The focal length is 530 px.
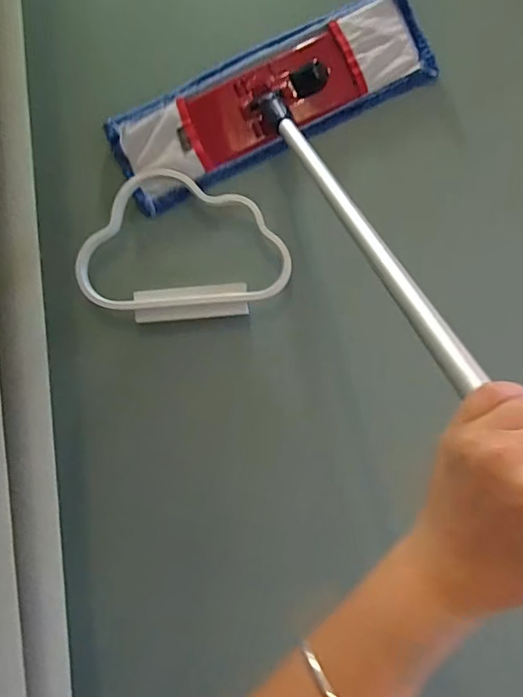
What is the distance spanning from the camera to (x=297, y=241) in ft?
2.37

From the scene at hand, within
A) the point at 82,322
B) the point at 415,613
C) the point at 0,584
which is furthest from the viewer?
the point at 82,322

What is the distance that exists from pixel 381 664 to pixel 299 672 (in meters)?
0.04

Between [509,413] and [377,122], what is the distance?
56.2cm

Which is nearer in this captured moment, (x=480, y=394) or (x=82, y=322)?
(x=480, y=394)

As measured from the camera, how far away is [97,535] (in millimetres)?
762

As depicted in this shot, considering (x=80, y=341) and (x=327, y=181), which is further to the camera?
(x=80, y=341)

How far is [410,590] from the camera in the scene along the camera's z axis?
25.9 centimetres

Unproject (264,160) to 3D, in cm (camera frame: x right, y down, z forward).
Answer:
(0.4, -25.7, 72.6)

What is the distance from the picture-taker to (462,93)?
705 millimetres

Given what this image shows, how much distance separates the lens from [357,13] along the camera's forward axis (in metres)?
0.71

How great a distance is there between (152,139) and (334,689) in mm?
664

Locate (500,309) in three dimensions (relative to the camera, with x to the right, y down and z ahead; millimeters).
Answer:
(336, -55, 749)

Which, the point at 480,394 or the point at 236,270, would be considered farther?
the point at 236,270

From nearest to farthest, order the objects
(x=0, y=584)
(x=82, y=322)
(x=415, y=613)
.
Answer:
(x=415, y=613) → (x=0, y=584) → (x=82, y=322)

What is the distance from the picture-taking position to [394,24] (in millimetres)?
708

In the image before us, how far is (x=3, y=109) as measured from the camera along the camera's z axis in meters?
0.56

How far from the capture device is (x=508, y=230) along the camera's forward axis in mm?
736

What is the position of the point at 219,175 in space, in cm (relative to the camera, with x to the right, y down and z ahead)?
(-5.7, -23.4, 72.0)

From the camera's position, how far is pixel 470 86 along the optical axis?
2.302 feet

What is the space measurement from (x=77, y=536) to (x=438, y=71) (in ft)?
2.65

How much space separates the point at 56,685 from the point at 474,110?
0.87 meters

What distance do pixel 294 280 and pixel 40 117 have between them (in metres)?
0.37
